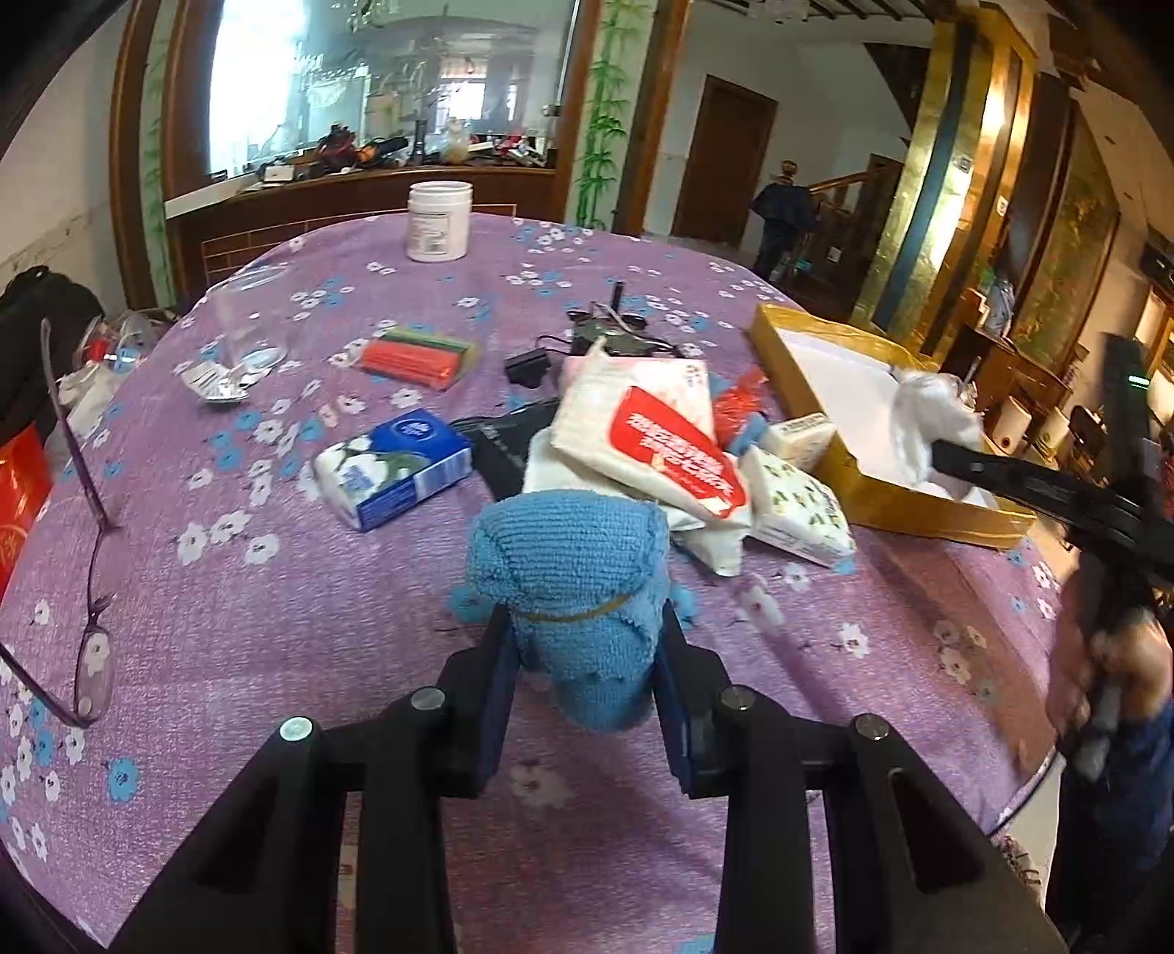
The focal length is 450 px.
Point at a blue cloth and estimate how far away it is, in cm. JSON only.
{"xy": [560, 555], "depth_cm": 9.9}
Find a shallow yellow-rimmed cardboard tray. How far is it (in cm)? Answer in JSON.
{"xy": [882, 505], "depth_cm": 25.5}
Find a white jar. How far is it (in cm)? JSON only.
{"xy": [438, 207], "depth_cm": 47.2}
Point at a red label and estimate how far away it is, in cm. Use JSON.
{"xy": [650, 432], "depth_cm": 20.0}
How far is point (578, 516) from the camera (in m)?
0.103
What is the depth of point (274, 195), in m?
0.809
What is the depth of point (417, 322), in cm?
38.5
